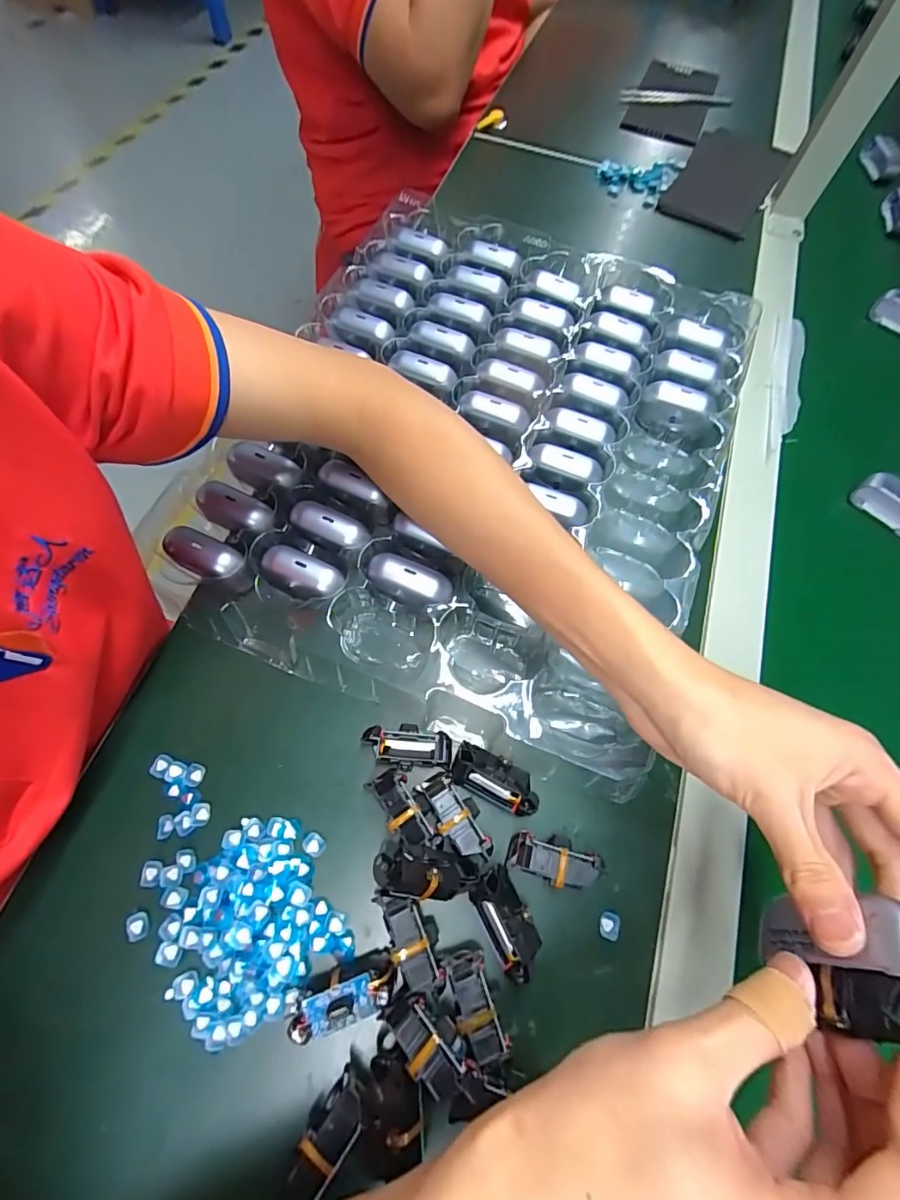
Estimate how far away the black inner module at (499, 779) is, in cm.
28.8
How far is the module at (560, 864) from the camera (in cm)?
27.9
